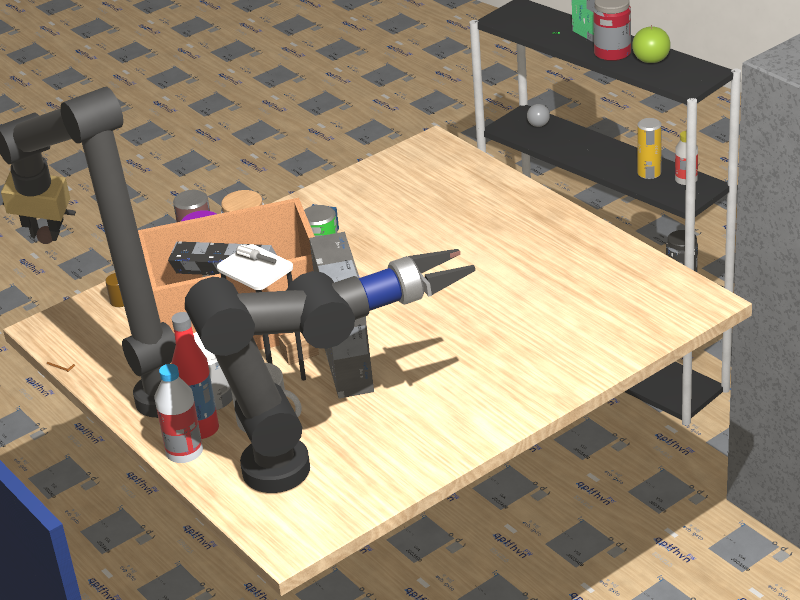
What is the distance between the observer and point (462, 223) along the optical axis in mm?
3484

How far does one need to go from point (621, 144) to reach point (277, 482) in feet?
5.420

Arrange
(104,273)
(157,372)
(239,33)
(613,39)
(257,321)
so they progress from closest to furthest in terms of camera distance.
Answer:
(257,321) < (157,372) < (613,39) < (104,273) < (239,33)

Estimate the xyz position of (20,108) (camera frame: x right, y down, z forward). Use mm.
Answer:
(-1221, -616, 5814)

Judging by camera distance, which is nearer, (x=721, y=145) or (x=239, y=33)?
(x=721, y=145)

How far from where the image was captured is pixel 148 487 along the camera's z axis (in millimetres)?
4258

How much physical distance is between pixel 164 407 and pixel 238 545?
0.265m

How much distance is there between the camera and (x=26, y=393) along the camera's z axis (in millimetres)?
4590

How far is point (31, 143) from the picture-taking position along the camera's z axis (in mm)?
3014

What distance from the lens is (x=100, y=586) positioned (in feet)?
13.123

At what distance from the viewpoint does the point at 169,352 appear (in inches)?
118.87

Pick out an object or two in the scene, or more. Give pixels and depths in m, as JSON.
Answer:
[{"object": "bottle", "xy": [195, 373], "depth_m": 2.939}]

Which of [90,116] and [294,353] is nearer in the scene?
[90,116]

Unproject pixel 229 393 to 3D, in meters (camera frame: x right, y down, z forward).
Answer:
(-0.290, 0.159, 3.071)

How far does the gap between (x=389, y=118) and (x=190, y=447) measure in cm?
275.6

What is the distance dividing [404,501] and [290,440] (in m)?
0.204

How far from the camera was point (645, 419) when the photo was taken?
4.317 metres

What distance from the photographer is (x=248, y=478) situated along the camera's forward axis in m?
2.892
